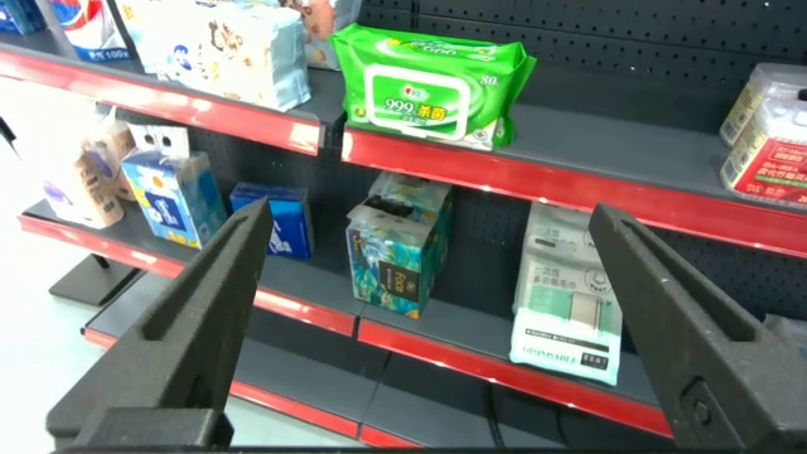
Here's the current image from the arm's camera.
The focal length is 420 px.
Q1. Give me the longest visible dimension of the green wipes pack located at 429,82.
A1. The real-world length of the green wipes pack located at 429,82 comes to approximately 18.7 cm.

Q2. How much jaw opening does the green wipes pack located at 429,82 require?
A2. Width-wise, the green wipes pack located at 429,82 comes in at 10.9 cm.

Q3. Report the depth value at the green wipes pack located at 429,82.
A3. The camera is separated from the green wipes pack located at 429,82 by 42.0 cm.

